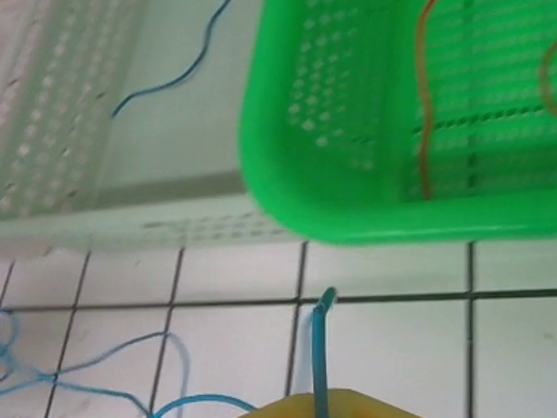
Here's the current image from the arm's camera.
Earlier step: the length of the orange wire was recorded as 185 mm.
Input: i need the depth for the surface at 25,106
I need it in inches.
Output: 17.1 inches
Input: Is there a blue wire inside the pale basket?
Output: Yes, a blue wire is lying in the pale basket.
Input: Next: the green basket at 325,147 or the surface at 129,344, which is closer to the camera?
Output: The green basket at 325,147
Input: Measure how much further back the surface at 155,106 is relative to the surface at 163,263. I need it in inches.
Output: 2.9 inches
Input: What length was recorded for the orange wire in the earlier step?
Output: The recorded length of the orange wire was 185 mm.
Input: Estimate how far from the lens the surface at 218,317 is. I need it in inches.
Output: 14.1 inches
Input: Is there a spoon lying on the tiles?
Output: No, there is no spoon on the tiles.
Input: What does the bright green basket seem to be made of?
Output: Plastic
